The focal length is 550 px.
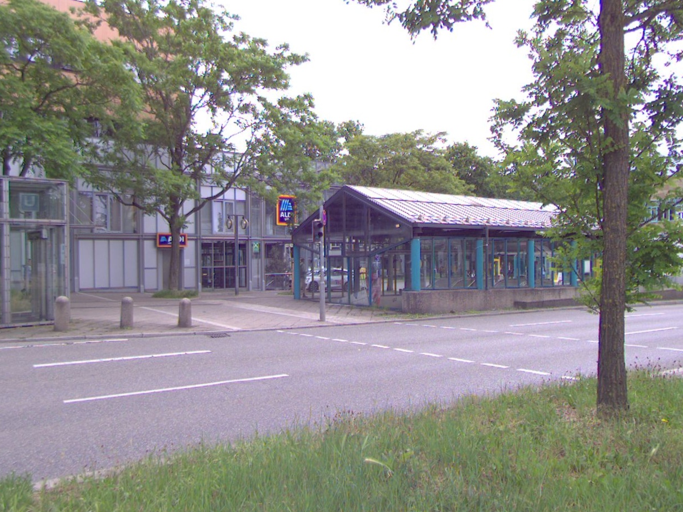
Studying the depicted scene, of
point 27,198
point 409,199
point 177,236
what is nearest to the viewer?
point 27,198

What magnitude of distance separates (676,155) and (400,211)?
1460 cm

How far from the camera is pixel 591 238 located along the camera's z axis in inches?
184

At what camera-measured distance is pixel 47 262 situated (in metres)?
14.9

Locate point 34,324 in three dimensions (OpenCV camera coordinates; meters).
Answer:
(-7.25, 1.57, 12.56)

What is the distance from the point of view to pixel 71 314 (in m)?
14.3

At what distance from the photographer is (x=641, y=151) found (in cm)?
538

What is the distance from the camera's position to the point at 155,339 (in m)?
11.3

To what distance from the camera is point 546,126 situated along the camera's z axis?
14.7 feet

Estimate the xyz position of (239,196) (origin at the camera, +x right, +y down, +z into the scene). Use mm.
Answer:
(-6184, -3456, 32899)

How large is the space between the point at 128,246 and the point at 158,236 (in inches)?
64.7

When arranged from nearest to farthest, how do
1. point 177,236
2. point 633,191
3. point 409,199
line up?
point 633,191 < point 409,199 < point 177,236

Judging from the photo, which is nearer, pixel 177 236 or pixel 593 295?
pixel 593 295

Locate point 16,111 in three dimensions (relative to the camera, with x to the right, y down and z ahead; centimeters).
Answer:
(-893, -380, 1461)

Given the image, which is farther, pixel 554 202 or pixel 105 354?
pixel 105 354

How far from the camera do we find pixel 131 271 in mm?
28663

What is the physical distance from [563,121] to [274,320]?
11.9 metres

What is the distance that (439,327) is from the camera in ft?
44.7

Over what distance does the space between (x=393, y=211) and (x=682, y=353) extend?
11.2 m

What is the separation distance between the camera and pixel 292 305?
64.7 ft

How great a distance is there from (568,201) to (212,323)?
1065 centimetres

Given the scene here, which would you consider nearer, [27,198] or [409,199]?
[27,198]

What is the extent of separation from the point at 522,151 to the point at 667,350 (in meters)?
6.68
